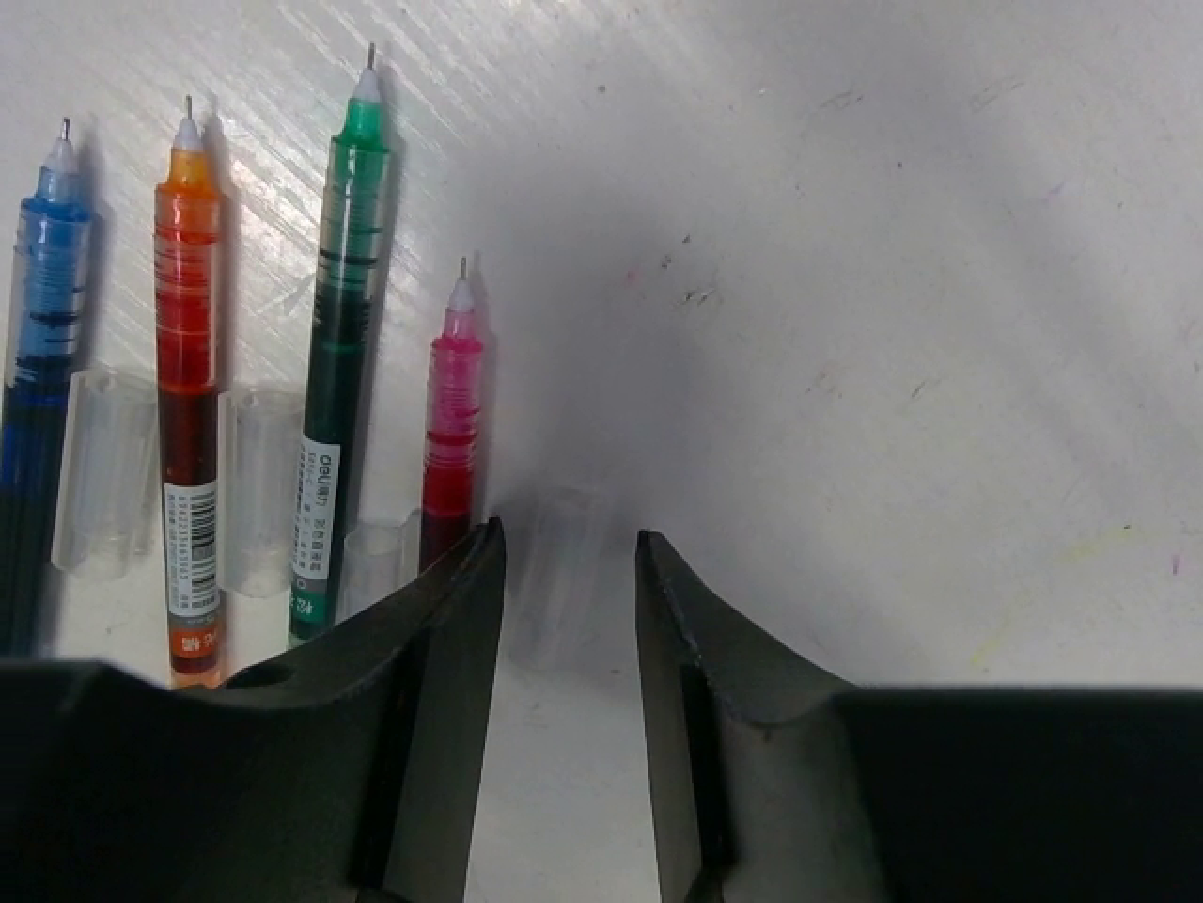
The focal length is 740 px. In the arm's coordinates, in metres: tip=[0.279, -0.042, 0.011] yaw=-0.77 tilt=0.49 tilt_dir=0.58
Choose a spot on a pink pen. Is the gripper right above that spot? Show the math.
Pink pen: pixel (453, 405)
Spot straight below the gripper: (568, 533)
Error right in the image ≈ -0.021 m
Error up in the image ≈ 0.031 m
Image right, in the arm's axes = (cos(yaw), sin(yaw)) = (cos(-0.77), sin(-0.77)) = (0.718, -0.696)
Image up, in the arm's axes = (-sin(yaw), cos(yaw)) = (0.696, 0.718)
Move = error right · image right + error up · image up = -0.021 · (0.718, -0.696) + 0.031 · (0.696, 0.718) = (0.006, 0.037) m
Target = tip + move = (0.279, -0.042) + (0.006, 0.037) = (0.285, -0.005) m
Length of the move = √(0.006² + 0.037²) = 0.037 m
Lined up (within 0.02 m)? 0.037 ≥ 0.02, so no
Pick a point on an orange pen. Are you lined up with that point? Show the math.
Orange pen: pixel (185, 198)
Spot straight below the gripper: (568, 533)
Error right in the image ≈ -0.060 m
Error up in the image ≈ 0.067 m
Image right, in the arm's axes = (cos(yaw), sin(yaw)) = (cos(-0.77), sin(-0.77)) = (0.718, -0.696)
Image up, in the arm's axes = (-sin(yaw), cos(yaw)) = (0.696, 0.718)
Move = error right · image right + error up · image up = -0.060 · (0.718, -0.696) + 0.067 · (0.696, 0.718) = (0.004, 0.090) m
Target = tip + move = (0.279, -0.042) + (0.004, 0.090) = (0.283, 0.048) m
Length of the move = √(0.004² + 0.090²) = 0.090 m
Lined up (within 0.02 m)? 0.090 ≥ 0.02, so no
